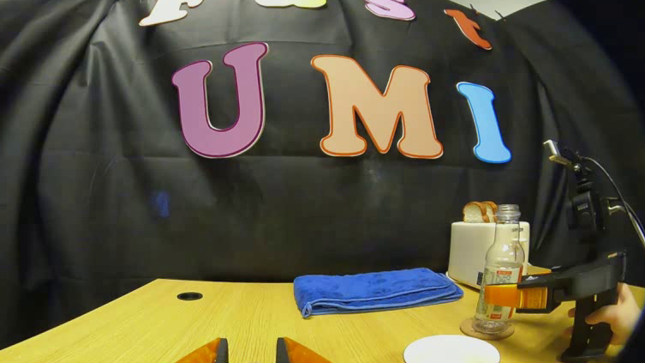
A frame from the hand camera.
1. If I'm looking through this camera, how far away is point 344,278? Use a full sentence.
In this image, the depth of point 344,278 is roughly 59.2 cm.
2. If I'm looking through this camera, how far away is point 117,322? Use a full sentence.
In this image, the depth of point 117,322 is roughly 27.1 cm.
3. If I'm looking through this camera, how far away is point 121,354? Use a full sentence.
In this image, the depth of point 121,354 is roughly 18.7 cm.
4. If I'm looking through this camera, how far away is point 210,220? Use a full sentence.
In this image, the depth of point 210,220 is roughly 62.4 cm.
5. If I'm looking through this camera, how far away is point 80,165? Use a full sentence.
In this image, the depth of point 80,165 is roughly 45.5 cm.
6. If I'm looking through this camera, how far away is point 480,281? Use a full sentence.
In this image, the depth of point 480,281 is roughly 47.6 cm.
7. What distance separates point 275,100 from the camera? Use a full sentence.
The scene depth at point 275,100 is 67.2 cm.
